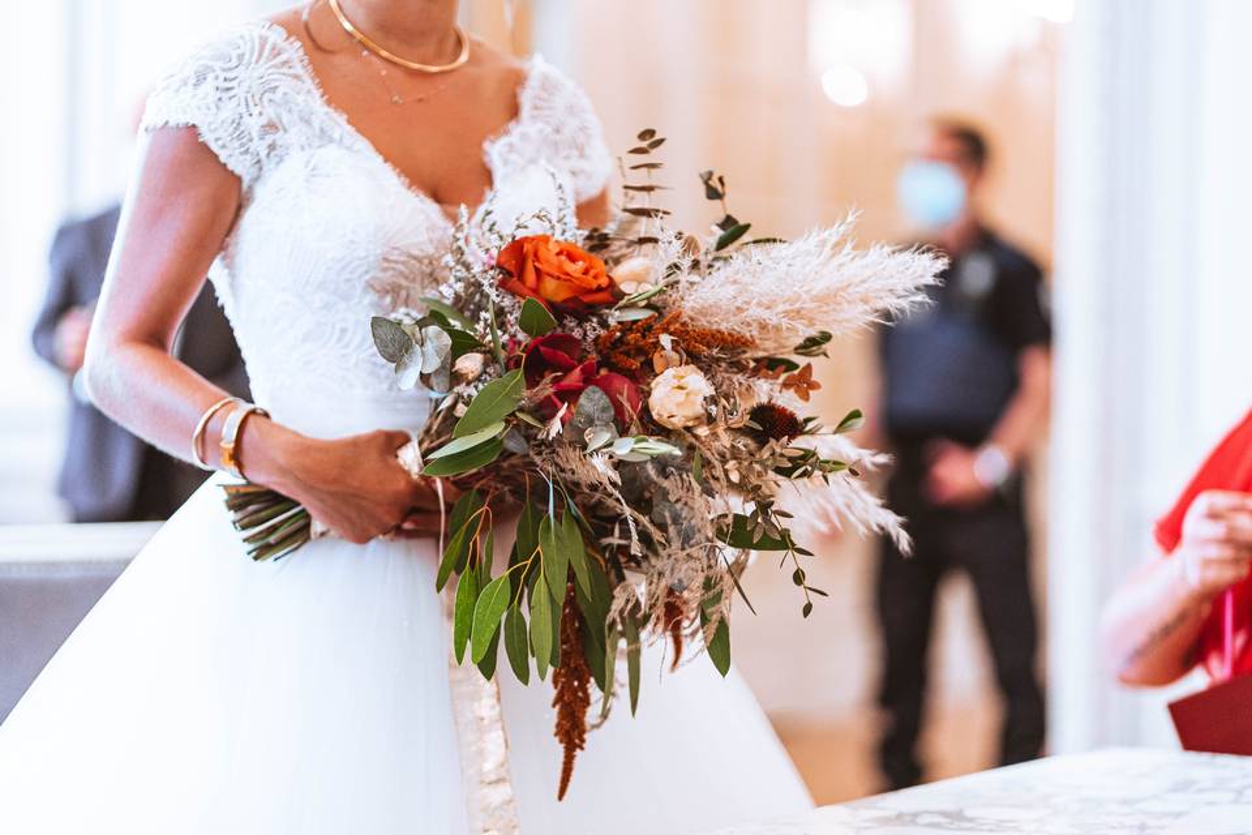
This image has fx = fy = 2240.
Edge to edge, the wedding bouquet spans 0.46 metres.
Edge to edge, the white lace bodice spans 0.42 metres.
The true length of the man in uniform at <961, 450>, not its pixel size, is 1.44 metres.
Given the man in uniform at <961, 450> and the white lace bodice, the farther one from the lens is the man in uniform.
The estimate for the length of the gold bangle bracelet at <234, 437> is 0.07 metres.
